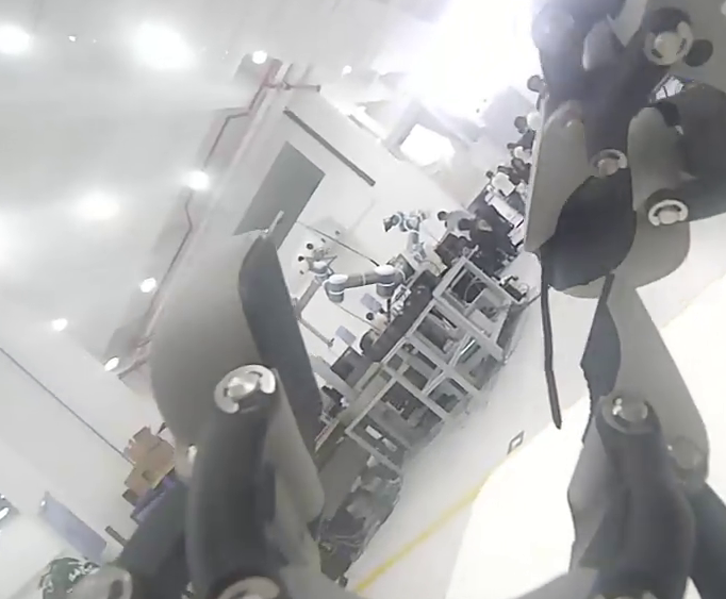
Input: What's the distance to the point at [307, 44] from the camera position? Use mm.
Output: About 5237 mm from the camera.
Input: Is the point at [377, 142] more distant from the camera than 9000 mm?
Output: No.
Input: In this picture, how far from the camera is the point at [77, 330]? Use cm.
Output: It's 650.5 cm away.
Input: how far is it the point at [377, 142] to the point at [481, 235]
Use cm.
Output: roughly 180.4 cm
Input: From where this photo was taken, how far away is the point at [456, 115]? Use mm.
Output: Estimated at 5967 mm.
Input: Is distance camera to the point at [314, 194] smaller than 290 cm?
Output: No.
